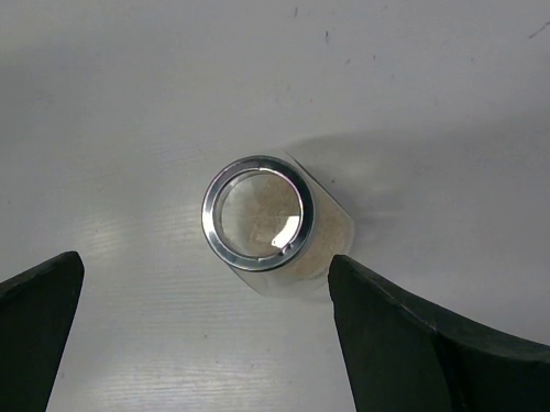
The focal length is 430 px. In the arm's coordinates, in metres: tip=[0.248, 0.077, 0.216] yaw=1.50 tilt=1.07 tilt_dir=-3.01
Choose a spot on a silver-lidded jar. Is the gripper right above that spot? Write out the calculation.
Silver-lidded jar: at (274, 225)
Where the gripper would land: (273, 269)
Gap right in the picture ≈ 0.001 m
Gap up in the picture ≈ 0.024 m
Picture right, in the arm's axes = (cos(yaw), sin(yaw)) = (cos(1.50), sin(1.50)) = (0.071, 0.997)
Picture up, in the arm's axes = (-sin(yaw), cos(yaw)) = (-0.997, 0.071)
Move = gap right · picture right + gap up · picture up = 0.001 · (0.071, 0.997) + 0.024 · (-0.997, 0.071) = (-0.024, 0.003) m
Goal = tip + move = (0.248, 0.077) + (-0.024, 0.003) = (0.224, 0.080) m
Distance to move = √((-0.024)² + 0.003²) = 0.024 m
Lined up (within 0.02 m)? 0.024 ≥ 0.02, so no
